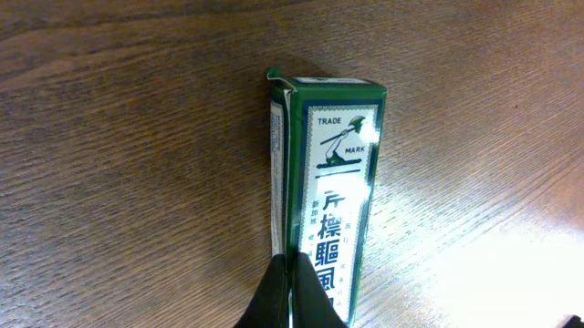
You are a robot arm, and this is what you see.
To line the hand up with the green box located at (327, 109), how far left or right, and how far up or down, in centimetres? right: 1.0 cm, then up: 5.0 cm
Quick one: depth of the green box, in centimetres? 8.0 cm
